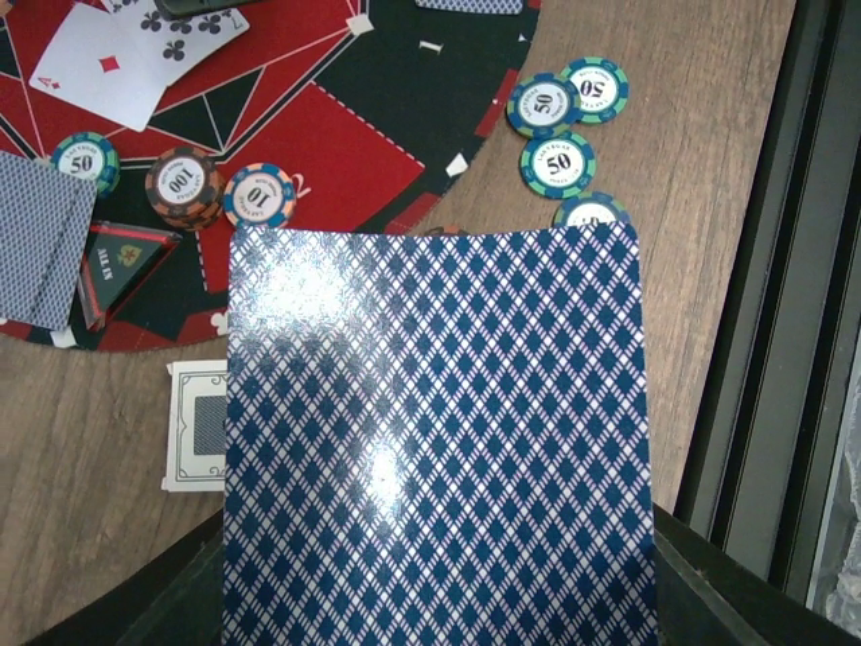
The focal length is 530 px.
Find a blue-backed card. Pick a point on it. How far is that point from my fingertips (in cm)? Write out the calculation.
Where the fingertips would meet: pixel (439, 519), depth ≈ 9.5 cm
Blue-backed card: pixel (431, 444), depth ≈ 7.3 cm
Ahead = object depth - fingertip depth = 7.3 - 9.5 = -2.2 cm
Right of the fingertips ≈ -0.1 cm
Down from the fingertips ≈ -1.8 cm
Straight-line distance = √(ahead² + right² + down²) = √((-2.2)² + (-0.1)² + (-1.8)²) = 2.8 cm
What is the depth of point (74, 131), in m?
0.312
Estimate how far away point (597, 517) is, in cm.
7.1
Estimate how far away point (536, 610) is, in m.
0.069
